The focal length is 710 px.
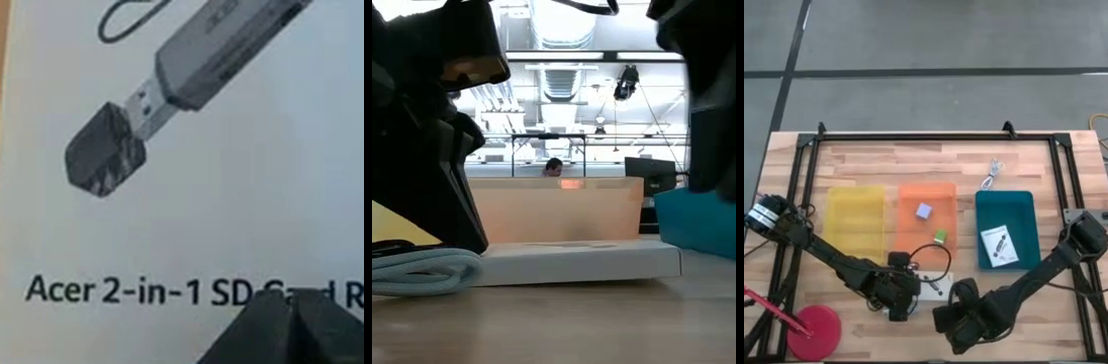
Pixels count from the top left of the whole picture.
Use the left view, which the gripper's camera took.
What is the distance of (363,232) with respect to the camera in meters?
0.104

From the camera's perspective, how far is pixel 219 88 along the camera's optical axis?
0.114 m

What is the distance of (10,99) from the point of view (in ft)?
0.394

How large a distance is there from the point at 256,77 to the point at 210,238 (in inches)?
1.05

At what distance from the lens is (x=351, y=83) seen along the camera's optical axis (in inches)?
4.29

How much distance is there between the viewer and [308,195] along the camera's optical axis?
106 mm

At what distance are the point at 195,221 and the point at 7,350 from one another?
0.035 m

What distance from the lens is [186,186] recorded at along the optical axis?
0.112 meters

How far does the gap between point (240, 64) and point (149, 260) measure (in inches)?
1.36

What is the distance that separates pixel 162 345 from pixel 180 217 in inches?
0.78

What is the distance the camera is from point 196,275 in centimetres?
10.8

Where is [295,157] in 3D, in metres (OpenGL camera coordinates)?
(0.018, 0.004, -0.108)

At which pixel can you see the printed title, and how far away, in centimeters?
[116,290], 11.0 centimeters

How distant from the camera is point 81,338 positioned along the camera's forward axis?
10.9cm

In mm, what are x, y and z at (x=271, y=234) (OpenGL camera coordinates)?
(14, -8, -107)
